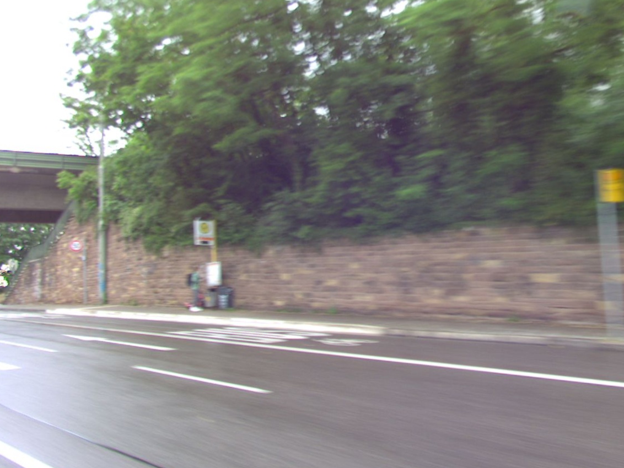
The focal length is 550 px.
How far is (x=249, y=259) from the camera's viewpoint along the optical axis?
20997 millimetres

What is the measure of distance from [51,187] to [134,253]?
14775 millimetres

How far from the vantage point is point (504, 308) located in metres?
13.6

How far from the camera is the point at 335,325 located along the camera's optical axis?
14297 millimetres

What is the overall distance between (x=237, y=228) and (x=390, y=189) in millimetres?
7355

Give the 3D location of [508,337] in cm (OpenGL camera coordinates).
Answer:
(401, -206, -1080)

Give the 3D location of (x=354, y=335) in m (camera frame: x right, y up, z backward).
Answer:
(0.96, -2.20, -12.18)

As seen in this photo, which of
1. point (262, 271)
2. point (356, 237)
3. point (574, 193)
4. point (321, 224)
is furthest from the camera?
point (262, 271)

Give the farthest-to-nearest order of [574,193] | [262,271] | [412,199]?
[262,271]
[412,199]
[574,193]

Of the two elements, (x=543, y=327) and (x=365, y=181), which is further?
(x=365, y=181)

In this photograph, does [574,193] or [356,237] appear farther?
[356,237]

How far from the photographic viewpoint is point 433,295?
15134 millimetres

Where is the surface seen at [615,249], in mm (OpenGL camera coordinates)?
(6892, -350, -11834)

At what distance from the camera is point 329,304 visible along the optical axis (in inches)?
705

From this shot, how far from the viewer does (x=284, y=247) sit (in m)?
19.7

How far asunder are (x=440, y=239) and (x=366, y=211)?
2698 mm

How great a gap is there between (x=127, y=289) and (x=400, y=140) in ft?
54.1

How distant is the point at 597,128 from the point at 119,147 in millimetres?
22253

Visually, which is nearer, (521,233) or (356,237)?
(521,233)

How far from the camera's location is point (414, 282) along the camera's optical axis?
51.3 ft

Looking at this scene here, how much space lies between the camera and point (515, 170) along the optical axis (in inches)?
581

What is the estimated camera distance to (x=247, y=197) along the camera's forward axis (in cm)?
2370

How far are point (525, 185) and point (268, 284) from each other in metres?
9.71
